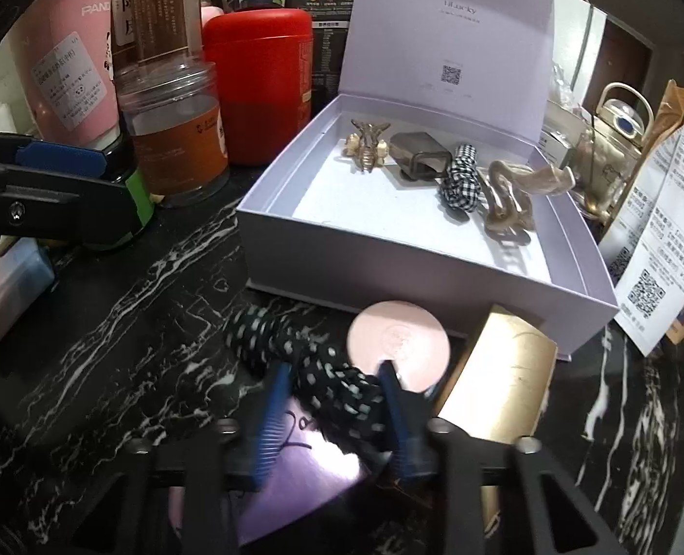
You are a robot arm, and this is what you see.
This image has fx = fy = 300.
The distance between the lens and the box at pixel (388, 254) is 5.3 in.
The image puts the polka-dot hair clip at pixel (320, 371) at a depth of 4.6 in.
The surface at (144, 69) sits 6.0 in from the camera.
The surface at (450, 104) lies at roughly 10.2 in from the camera.
The depth offset of the surface at (322, 115) relative to the surface at (373, 398) is 5.2 in.
The surface at (187, 263) is at a depth of 7.4 in.
From the lens, the surface at (421, 73) is about 9.8 in away.
